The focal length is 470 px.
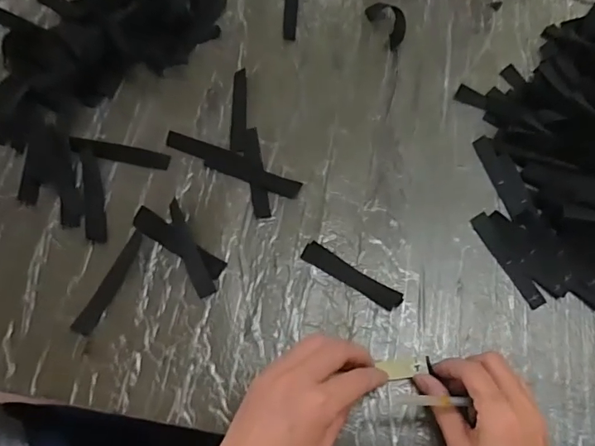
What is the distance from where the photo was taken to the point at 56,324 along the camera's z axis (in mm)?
387

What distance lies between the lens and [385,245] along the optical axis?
0.414 m

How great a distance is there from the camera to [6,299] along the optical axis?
396mm

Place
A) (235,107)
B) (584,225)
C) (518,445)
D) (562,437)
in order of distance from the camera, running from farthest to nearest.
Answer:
(235,107), (584,225), (562,437), (518,445)

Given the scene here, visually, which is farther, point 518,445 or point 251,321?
point 251,321

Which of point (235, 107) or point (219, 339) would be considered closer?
point (219, 339)

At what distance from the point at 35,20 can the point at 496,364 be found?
0.543 meters

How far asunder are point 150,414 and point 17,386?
10.4 cm

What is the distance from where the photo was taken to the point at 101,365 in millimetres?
377

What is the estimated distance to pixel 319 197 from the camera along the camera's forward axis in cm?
43.2

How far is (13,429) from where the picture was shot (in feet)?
1.648

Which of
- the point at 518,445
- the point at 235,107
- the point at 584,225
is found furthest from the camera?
the point at 235,107

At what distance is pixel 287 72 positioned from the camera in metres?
0.482

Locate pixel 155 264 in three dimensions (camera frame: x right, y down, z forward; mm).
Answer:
(-120, 35, 409)

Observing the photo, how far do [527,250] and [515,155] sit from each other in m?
0.093

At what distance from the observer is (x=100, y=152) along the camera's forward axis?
1.458 feet

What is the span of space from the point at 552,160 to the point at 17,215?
478 mm

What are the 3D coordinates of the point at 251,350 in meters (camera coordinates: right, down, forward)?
(-0.037, 0.102, 0.381)

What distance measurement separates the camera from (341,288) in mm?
399

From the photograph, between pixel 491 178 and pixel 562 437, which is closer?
pixel 562 437

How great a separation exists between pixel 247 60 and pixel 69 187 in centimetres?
21.0

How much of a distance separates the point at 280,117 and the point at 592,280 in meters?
0.318

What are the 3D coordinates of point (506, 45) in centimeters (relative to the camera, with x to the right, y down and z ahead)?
(22.3, -19.0, 49.3)
